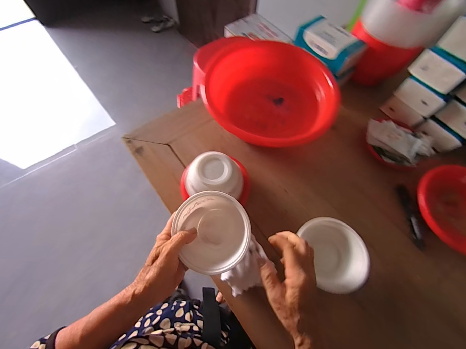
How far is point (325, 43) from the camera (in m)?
0.49
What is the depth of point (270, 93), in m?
0.44
